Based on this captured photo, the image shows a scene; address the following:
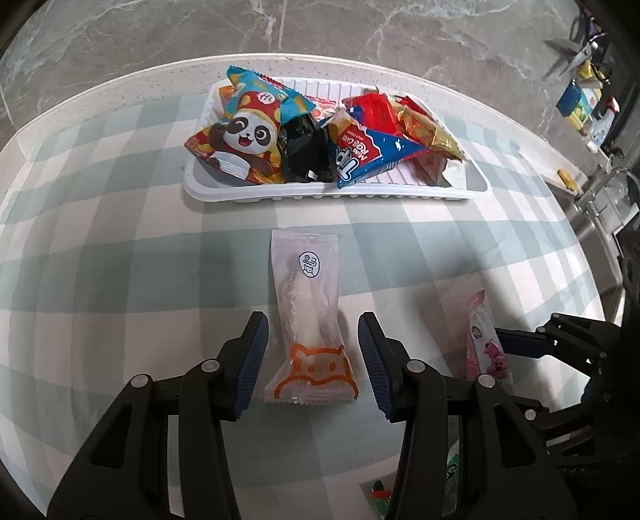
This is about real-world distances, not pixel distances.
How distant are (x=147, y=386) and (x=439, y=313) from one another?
173 millimetres

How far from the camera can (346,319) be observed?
14.3cm

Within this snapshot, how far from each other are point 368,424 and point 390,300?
0.262 ft

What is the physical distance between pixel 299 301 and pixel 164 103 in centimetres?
28.8

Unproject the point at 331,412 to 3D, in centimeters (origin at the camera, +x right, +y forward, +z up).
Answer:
(1.1, 11.5, -8.5)

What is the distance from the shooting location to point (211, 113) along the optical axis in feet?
0.61

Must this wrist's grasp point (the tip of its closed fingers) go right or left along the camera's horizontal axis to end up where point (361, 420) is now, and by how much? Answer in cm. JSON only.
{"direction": "right", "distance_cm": 2.8}

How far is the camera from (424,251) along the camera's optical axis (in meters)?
0.18

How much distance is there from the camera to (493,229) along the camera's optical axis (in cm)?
21.1

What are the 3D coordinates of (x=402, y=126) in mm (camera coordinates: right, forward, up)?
(83, 195, 120)

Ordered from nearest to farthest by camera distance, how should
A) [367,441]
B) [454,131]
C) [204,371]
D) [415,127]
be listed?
[204,371] → [367,441] → [415,127] → [454,131]

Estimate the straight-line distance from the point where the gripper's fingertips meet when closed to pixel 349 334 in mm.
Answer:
26

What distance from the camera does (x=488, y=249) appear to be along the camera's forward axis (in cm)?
19.5

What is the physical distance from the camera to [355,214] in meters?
0.18

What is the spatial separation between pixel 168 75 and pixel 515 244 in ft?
1.47

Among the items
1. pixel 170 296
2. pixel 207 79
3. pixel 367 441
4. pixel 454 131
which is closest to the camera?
pixel 367 441

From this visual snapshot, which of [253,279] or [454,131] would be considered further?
[454,131]

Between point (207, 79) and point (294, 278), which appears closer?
point (294, 278)

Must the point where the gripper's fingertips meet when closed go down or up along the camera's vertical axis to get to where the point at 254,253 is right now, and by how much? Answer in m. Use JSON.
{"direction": "up", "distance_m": 0.037}

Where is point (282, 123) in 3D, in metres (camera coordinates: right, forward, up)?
(-0.023, 0.173, 0.104)

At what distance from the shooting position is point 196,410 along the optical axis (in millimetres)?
56

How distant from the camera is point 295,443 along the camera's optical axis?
0.340ft

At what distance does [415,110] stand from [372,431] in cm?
30.7

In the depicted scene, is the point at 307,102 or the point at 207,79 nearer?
the point at 307,102

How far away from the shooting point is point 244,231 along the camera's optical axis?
0.529ft

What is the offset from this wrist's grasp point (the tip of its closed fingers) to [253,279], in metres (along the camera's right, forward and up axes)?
(-0.035, 0.016, 0.021)

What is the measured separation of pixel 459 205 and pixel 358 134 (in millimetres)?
147
